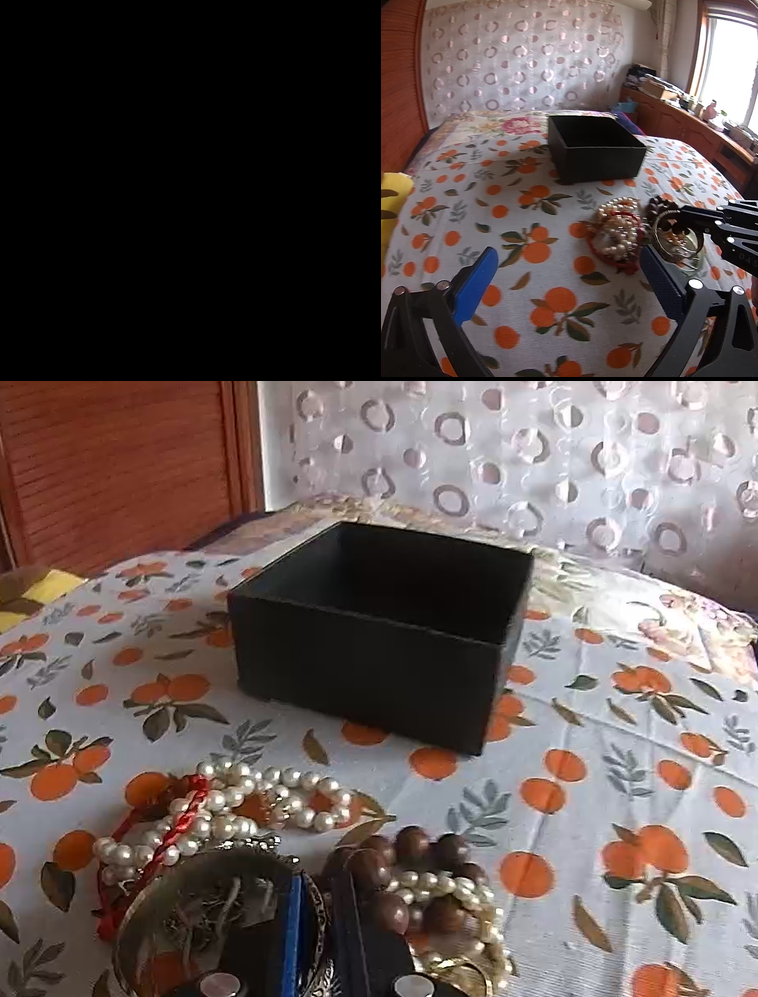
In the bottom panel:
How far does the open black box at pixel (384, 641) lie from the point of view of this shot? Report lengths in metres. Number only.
0.203
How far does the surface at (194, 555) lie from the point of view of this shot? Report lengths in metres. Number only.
0.433
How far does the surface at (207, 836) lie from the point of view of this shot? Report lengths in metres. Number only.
0.156
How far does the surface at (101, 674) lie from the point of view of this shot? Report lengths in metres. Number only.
0.270
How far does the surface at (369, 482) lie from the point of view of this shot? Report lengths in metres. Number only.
2.133
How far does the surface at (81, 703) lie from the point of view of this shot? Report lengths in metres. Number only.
0.245
